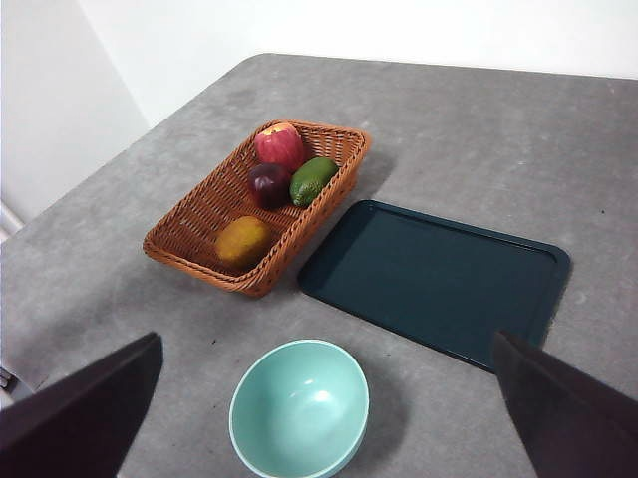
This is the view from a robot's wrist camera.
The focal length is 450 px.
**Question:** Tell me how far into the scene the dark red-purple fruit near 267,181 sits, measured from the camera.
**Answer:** 23.3 in

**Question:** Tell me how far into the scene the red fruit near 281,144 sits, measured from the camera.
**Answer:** 24.6 in

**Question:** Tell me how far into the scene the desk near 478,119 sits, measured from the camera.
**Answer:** 27.0 in

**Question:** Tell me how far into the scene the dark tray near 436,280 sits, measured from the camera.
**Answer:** 19.4 in

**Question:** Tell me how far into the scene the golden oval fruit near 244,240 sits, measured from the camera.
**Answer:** 21.3 in

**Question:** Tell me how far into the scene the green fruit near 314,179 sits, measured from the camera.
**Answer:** 22.9 in

